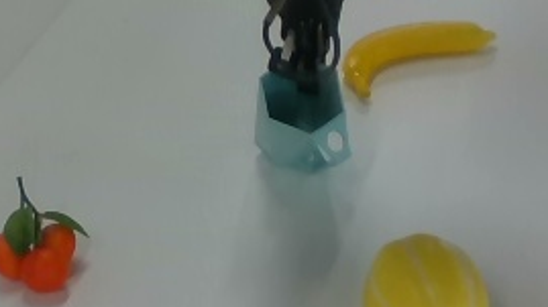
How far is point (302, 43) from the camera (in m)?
1.103
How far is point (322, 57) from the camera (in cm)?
117.7
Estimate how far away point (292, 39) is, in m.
1.103
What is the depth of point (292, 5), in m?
1.070
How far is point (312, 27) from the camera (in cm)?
111.0
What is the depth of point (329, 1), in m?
1.067
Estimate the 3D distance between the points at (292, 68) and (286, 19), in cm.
4.4
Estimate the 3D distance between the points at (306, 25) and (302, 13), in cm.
2.5
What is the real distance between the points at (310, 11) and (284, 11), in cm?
2.4
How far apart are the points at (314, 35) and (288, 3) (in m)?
0.060
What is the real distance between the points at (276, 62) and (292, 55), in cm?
1.6
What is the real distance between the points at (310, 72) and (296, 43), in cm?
6.5
